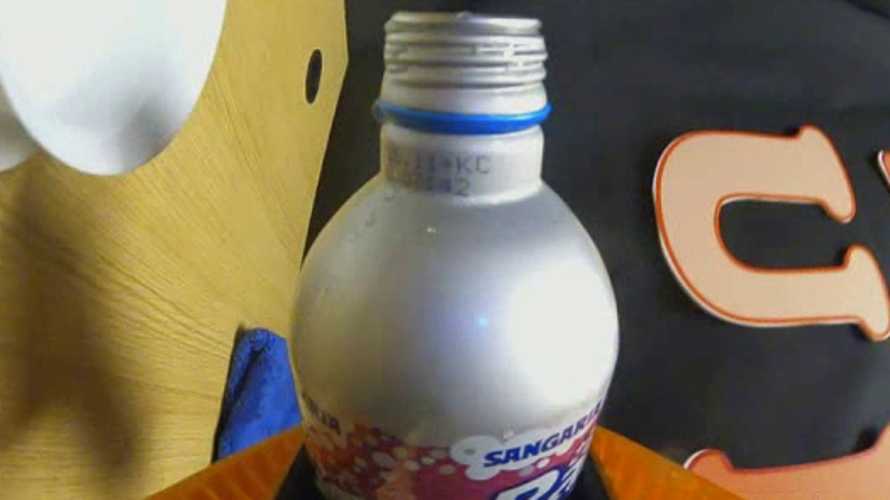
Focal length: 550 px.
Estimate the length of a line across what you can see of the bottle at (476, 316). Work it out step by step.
Actual span ~ 5.4 cm
Edge pixels: (292, 342), (615, 297)
Span in pixels = sqrt((615 - 292)**2 + (342 - 297)**2) = 326 px
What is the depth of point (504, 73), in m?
0.08
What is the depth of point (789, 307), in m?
0.48
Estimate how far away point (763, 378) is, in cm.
44.0
